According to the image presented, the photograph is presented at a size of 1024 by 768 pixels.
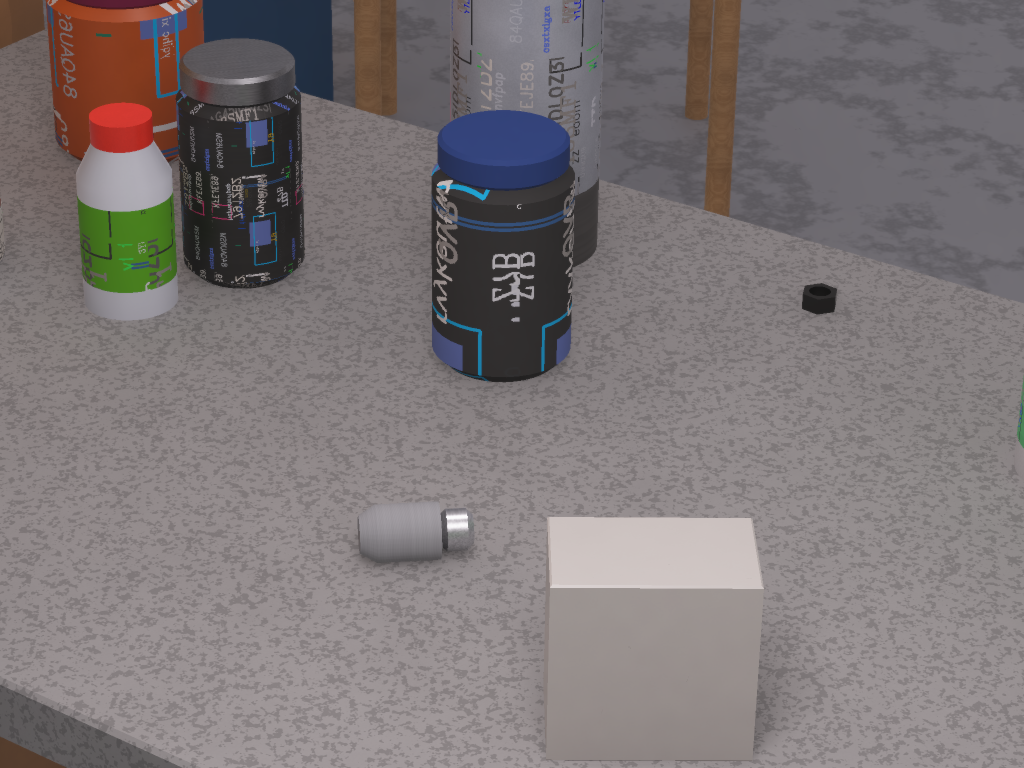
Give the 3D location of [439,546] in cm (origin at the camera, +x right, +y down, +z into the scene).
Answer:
(-3.0, 6.7, 114.8)

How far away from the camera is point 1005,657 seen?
110.3 centimetres

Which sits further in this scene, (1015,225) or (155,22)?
(1015,225)

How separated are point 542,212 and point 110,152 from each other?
0.706 ft

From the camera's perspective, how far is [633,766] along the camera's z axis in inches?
40.84

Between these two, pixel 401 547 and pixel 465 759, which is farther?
pixel 401 547

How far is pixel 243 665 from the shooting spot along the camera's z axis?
1092 millimetres

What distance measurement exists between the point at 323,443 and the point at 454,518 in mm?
115

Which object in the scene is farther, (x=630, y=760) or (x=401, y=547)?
(x=401, y=547)

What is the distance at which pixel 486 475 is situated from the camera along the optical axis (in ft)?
4.01

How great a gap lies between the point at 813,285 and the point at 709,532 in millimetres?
359

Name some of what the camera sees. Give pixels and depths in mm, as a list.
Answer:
- nut [819,298]: 1358 mm
- jar [502,245]: 1256 mm

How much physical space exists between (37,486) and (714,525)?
0.33m

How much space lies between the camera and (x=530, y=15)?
1.33m

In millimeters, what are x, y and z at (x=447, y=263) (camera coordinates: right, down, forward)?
(-30, -55, 1274)

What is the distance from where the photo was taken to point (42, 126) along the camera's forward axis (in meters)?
1.55

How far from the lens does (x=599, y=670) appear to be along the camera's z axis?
102.0cm

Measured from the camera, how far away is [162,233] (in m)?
1.33
